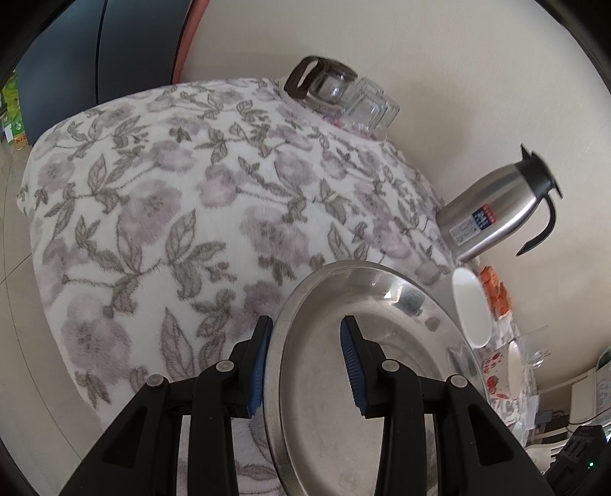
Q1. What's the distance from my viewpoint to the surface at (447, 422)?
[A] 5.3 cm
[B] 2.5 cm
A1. A

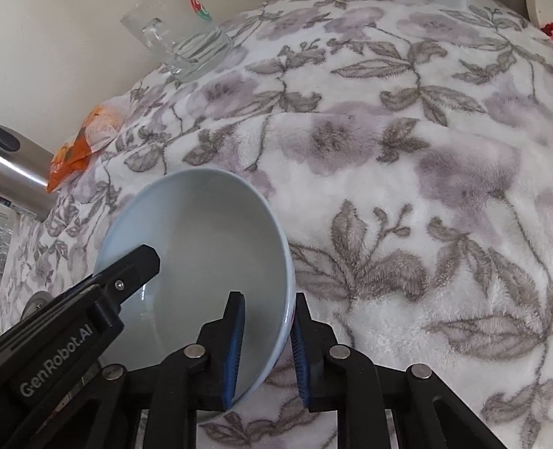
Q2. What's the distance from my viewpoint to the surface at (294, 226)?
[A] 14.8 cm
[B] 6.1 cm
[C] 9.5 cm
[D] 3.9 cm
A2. A

